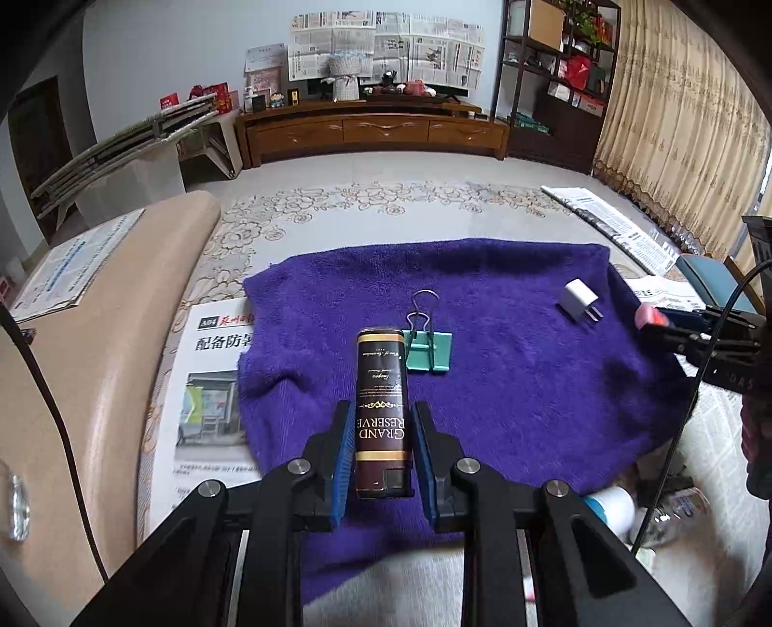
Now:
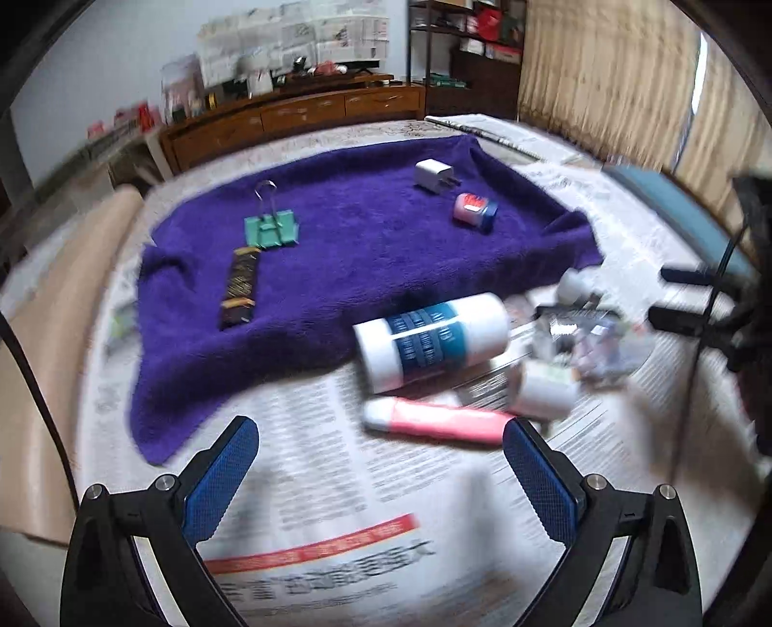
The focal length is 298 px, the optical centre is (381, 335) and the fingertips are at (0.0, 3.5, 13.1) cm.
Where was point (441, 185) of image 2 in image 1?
[584, 317]
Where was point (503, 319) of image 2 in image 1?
[632, 517]
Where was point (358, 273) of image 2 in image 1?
[520, 438]
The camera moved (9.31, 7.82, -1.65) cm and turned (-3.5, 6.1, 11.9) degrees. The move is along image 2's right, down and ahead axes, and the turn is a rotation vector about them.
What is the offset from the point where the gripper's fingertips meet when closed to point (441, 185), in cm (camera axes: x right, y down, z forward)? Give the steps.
Match in image 1: (584, 317)
Lens distortion: too large to triangulate
Depth ≈ 25.9 cm
Right of the camera ≈ 5.8 cm
Down from the camera ≈ -14.6 cm
Offset = (right, down, depth) - fingertips = (5.8, -14.6, 25.9) - (0.0, 3.5, 13.1) = (5.8, -18.1, 12.8) cm
Between the fingers? no
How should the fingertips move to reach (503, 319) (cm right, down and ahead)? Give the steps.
Match in image 1: (632, 517)
Lens distortion: too large to triangulate
Depth ≈ 14.1 cm
Right of the camera ≈ 6.1 cm
Down from the camera ≈ -0.8 cm
Offset = (right, down, depth) - fingertips = (6.1, -0.8, 14.1) - (0.0, 3.5, 13.1) = (6.1, -4.3, 1.0) cm
Between the fingers? no
